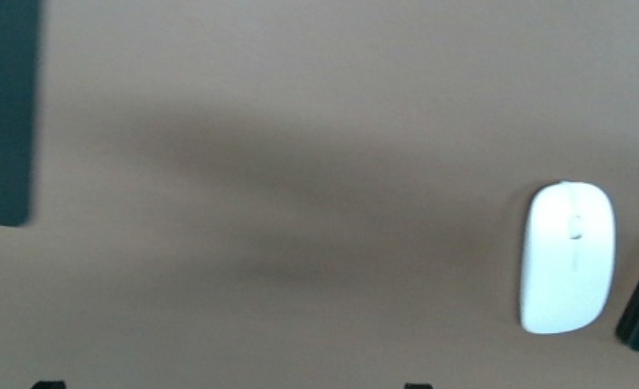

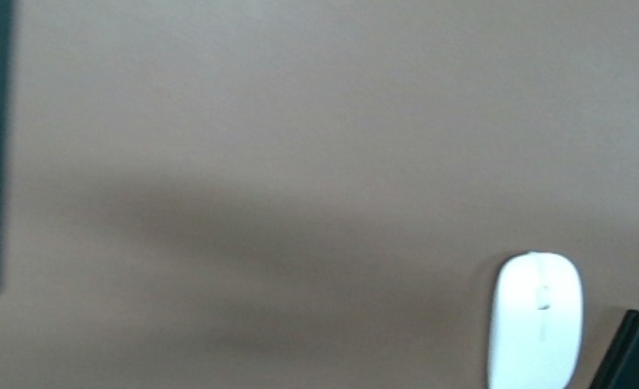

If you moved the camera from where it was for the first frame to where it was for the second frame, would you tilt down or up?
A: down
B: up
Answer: B
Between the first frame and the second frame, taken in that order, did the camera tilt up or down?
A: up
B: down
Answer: A
